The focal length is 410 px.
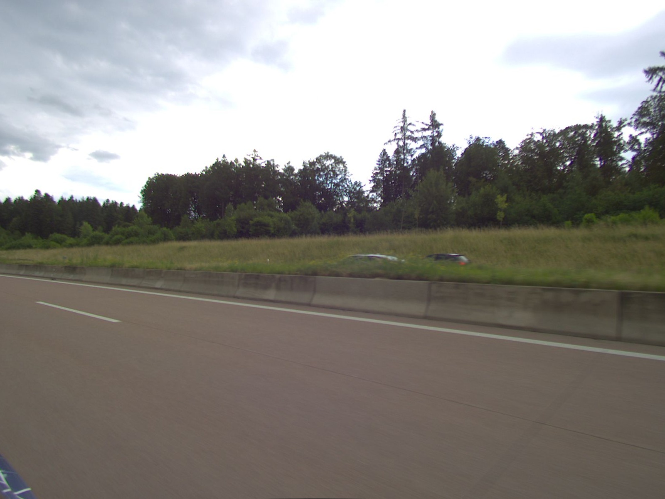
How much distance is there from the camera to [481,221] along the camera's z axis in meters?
60.4

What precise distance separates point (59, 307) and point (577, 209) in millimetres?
59680

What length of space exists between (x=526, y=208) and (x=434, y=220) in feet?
40.4

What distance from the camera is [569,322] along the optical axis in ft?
24.7

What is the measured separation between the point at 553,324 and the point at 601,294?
0.90 m

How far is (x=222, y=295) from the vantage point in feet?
46.3

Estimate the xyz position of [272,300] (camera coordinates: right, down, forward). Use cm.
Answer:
(-184, 149, 1252)

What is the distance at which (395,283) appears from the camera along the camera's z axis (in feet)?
32.7

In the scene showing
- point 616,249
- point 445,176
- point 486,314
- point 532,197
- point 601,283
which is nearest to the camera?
point 601,283

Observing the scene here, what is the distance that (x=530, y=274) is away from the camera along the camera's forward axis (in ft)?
29.6

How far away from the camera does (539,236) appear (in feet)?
111

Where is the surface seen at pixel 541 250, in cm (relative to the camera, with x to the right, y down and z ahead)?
(1526, 8, 3087)

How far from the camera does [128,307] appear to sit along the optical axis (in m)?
11.5

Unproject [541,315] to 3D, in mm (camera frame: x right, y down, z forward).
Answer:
(3880, 1185, 7850)

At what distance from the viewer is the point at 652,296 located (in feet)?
22.6

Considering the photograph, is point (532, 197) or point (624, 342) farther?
point (532, 197)

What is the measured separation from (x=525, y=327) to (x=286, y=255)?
40.0 m

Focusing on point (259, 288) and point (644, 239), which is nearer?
point (259, 288)

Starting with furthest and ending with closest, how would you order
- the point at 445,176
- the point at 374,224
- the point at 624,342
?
the point at 374,224
the point at 445,176
the point at 624,342

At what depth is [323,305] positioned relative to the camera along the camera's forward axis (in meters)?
11.1

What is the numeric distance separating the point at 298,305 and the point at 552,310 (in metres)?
6.39

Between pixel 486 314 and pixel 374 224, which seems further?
pixel 374 224

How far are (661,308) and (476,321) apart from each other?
2.91 meters
